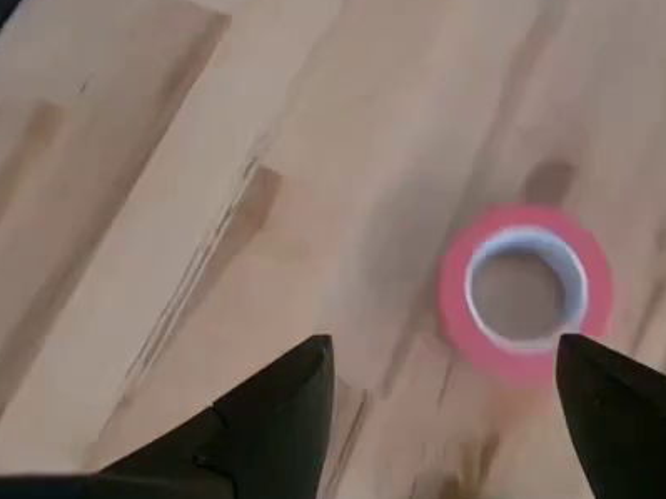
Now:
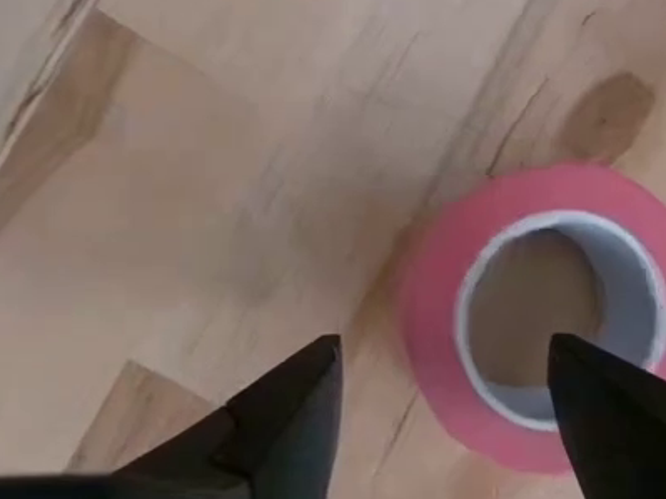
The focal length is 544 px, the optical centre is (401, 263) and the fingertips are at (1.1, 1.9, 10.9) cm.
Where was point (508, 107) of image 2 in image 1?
[488, 182]
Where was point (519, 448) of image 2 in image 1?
[526, 371]
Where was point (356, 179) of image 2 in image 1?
[405, 232]
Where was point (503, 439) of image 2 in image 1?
[514, 370]
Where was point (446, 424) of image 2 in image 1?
[476, 370]
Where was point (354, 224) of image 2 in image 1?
[407, 260]
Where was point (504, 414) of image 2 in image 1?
[512, 351]
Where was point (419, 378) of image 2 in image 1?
[452, 337]
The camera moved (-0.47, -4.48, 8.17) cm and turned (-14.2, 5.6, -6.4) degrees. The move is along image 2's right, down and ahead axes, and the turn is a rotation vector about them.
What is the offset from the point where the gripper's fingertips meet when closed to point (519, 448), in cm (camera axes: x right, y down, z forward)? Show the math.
In image 1: (526, 371)
Lens distortion: small
With the camera's turn undone = (526, 371) rotated by (14.2, -5.6, 6.4) degrees = (464, 244)
Parallax in y = 244 − 448 = -204 px
Pixels from centre = 244 − 263 = -19 px
Depth = (focal length × move down − pixels from centre × move ahead) ÷ parallax = (544 × (-4.48) − (-19) × 8.17) ÷ (-204) = (-2437.12 − (-155.23)) ÷ (-204) = -2281.89 ÷ (-204) = 11.2 cm
Right of the camera = (x − centre x) × depth ÷ focal length = (519 − 401) × 11.2 ÷ 544 = 2.4 cm
Down from the camera = (y − centre y) × depth ÷ focal length = (448 − 263) × 11.2 ÷ 544 = 3.8 cm
From the fingertips = (right, down, depth) − fingertips = (2.4, 3.8, 11.2) − (1.1, 1.9, 10.9) = (1.3, 1.9, 0.3) cm
If I closed now, would that point be between the fingertips? no
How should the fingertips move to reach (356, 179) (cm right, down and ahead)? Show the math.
In image 1: (405, 232)
Lens distortion: small
With the camera's turn undone = (405, 232) rotated by (14.2, -5.6, 6.4) degrees = (362, 89)
Parallax in y = 89 − 179 = -90 px
Pixels from centre = 89 − 263 = -174 px
Depth = (focal length × move down − pixels from centre × move ahead) ÷ parallax = (544 × (-4.48) − (-174) × 8.17) ÷ (-90) = (-2437.12 − (-1421.58)) ÷ (-90) = -1015.54 ÷ (-90) = 11.3 cm
Right of the camera = (x − centre x) × depth ÷ focal length = (356 − 401) × 11.3 ÷ 544 = -0.9 cm
Down from the camera = (y − centre y) × depth ÷ focal length = (179 − 263) × 11.3 ÷ 544 = -1.7 cm
From the fingertips = (right, down, depth) − fingertips = (-0.9, -1.7, 11.3) − (1.1, 1.9, 10.9) = (-2.0, -3.6, 0.4) cm
If I closed now, would that point be between the fingertips? no
